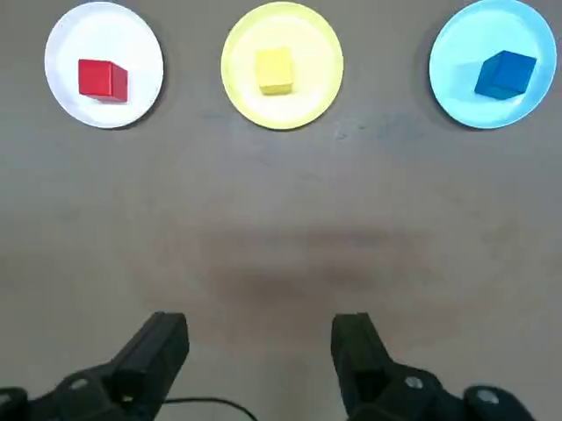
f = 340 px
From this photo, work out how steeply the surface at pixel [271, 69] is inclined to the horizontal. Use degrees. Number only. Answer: 1
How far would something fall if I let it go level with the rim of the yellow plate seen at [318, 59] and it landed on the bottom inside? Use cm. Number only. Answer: 1.3
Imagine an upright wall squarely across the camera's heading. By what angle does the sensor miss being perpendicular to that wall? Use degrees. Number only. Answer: 8
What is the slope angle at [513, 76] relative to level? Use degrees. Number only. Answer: 0
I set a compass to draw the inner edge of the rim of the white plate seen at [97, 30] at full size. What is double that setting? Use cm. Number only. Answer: 17.0
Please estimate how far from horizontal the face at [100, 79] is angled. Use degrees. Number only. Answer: 2
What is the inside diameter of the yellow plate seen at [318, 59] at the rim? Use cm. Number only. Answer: 17.2
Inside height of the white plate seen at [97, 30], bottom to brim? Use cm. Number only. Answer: 1.1
